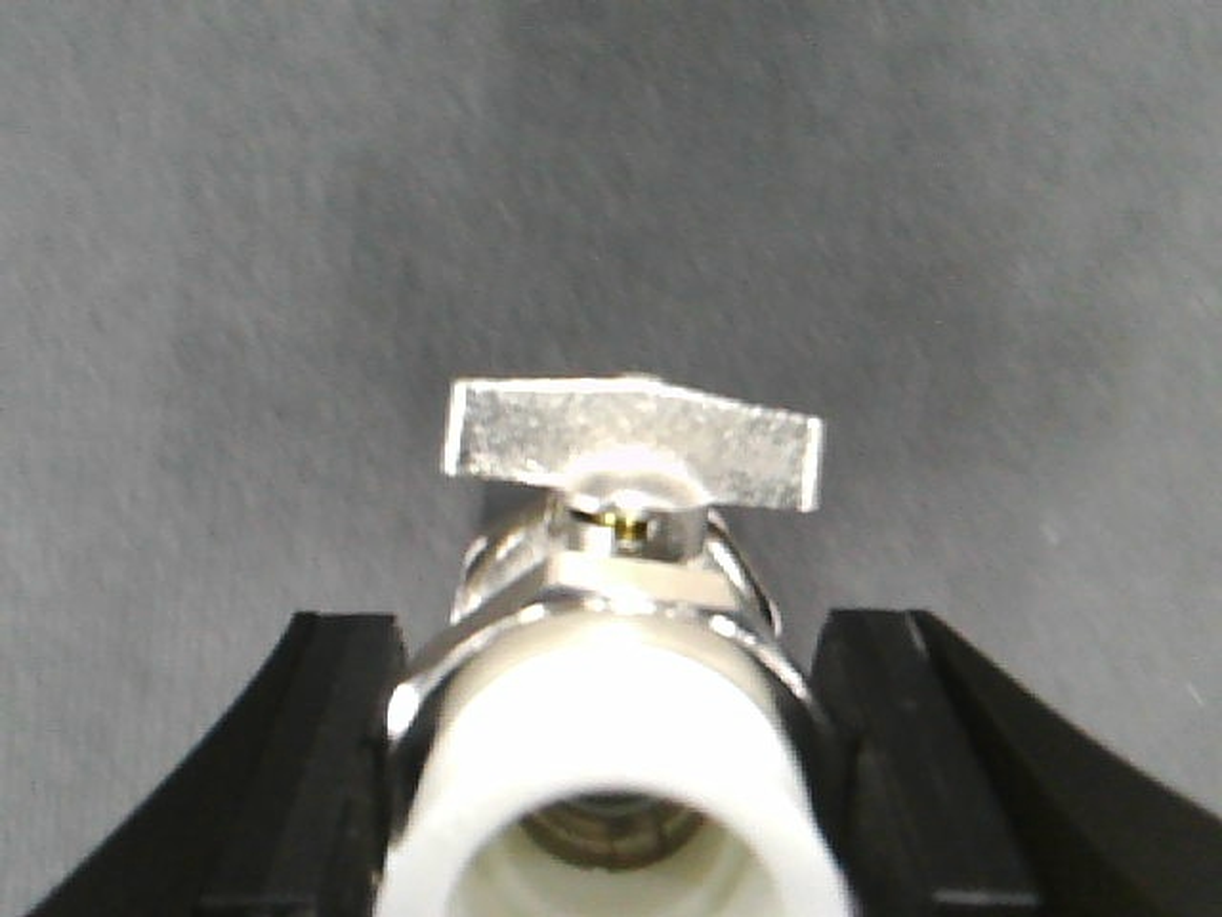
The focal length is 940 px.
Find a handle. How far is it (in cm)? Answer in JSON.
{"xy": [634, 446], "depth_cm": 12.5}
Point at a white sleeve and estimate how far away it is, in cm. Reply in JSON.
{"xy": [611, 755], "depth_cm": 8.7}
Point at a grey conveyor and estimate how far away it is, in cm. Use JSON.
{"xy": [289, 230], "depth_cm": 17.7}
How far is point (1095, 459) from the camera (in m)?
0.180
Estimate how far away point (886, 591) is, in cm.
18.5
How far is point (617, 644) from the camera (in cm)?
9.6
